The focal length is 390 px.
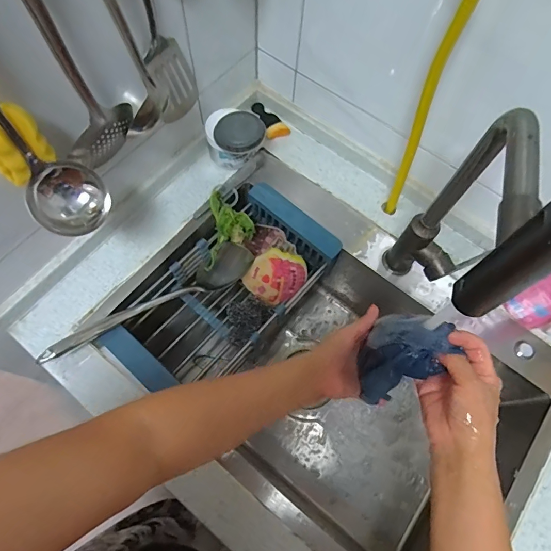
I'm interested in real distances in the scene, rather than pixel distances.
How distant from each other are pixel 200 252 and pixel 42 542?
19.05 inches

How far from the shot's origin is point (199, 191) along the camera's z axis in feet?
2.28

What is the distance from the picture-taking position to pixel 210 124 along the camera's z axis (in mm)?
651

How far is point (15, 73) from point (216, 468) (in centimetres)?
51.0

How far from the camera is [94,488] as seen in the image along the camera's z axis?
28.5cm

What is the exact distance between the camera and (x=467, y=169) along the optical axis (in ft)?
1.39

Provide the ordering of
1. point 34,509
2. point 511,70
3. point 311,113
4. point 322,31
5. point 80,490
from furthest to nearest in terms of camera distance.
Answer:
point 311,113 → point 322,31 → point 511,70 → point 80,490 → point 34,509

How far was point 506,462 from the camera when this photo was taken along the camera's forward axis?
564mm

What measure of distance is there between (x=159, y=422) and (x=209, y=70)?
0.54 metres

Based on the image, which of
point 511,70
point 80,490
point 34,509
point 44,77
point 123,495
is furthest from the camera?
point 511,70

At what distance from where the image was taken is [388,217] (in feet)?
2.29

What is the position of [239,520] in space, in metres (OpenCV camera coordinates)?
(-0.047, 0.318, 0.504)

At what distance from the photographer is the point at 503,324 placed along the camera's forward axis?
658 mm

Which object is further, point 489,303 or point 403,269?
point 403,269

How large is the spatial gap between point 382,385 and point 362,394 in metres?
0.04

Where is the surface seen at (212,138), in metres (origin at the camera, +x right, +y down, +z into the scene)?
(-0.107, -0.233, 0.656)

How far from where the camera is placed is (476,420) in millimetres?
354

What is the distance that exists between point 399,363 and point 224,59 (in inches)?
21.50

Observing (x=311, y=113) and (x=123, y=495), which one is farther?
(x=311, y=113)

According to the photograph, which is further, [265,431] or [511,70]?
[265,431]

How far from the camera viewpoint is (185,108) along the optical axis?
0.59 meters

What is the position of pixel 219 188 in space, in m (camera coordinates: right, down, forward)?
(-0.101, -0.157, 0.700)

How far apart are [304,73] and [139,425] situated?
0.59 metres
